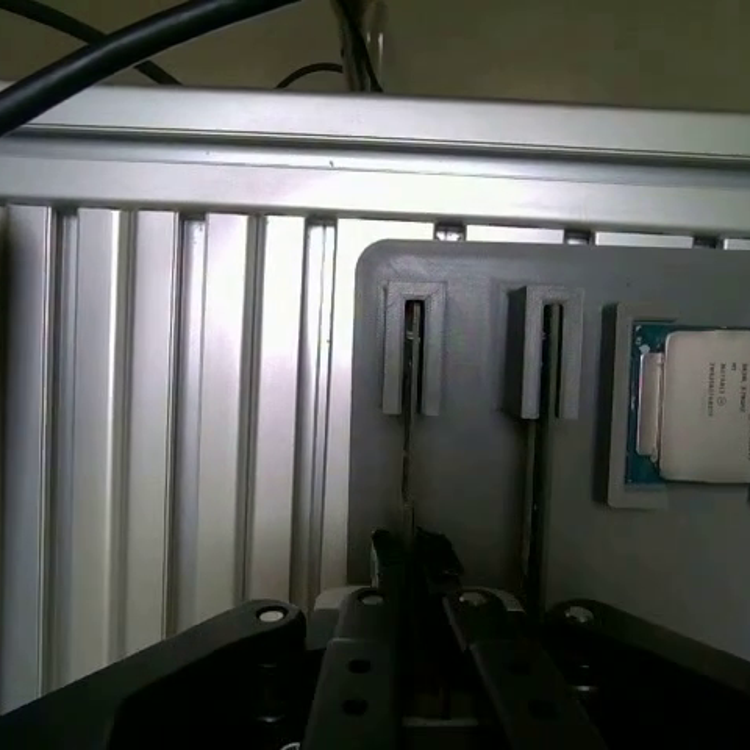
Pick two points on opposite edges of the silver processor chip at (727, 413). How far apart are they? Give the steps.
Actual size ≈ 4.2 cm
Opposite edges: (724, 481), (731, 330)
Size in the image = sqrt((731 - 724)^2 + (481 - 330)^2) = 151 px
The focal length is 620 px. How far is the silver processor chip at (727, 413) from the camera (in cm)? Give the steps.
Distance from the camera = focal length * actual size / size in the image = 620 * 4.2 / 151 = 17.2 cm
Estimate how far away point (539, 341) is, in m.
0.159
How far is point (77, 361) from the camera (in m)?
0.192
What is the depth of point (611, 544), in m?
0.183
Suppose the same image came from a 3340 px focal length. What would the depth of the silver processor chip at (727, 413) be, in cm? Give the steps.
Distance from the camera = focal length * actual size / size in the image = 3340 * 4.2 / 151 = 92.9 cm
